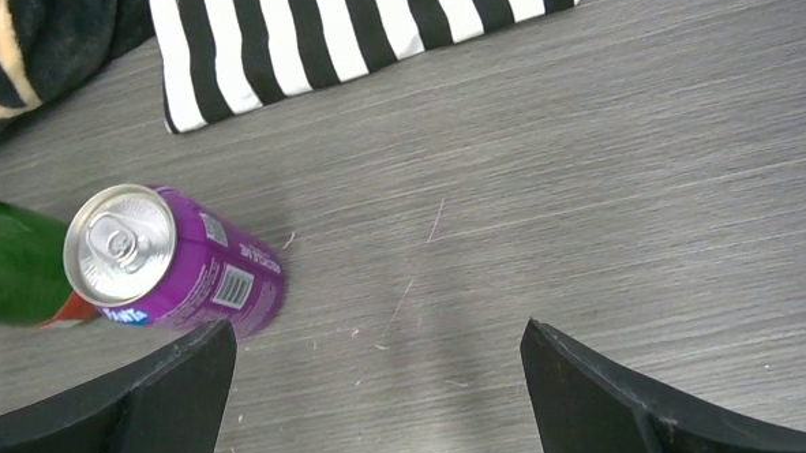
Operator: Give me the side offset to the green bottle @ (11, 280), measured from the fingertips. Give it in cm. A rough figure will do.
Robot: left: 19 centimetres
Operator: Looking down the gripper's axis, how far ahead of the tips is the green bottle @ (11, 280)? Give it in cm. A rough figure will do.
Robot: ~9 centimetres
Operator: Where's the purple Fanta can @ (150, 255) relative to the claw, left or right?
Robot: left
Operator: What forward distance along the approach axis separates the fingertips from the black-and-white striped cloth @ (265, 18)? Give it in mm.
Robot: ~282 millimetres
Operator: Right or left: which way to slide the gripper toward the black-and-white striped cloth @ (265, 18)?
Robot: left
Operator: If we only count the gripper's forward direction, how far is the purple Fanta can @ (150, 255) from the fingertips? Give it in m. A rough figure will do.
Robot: ~0.07 metres
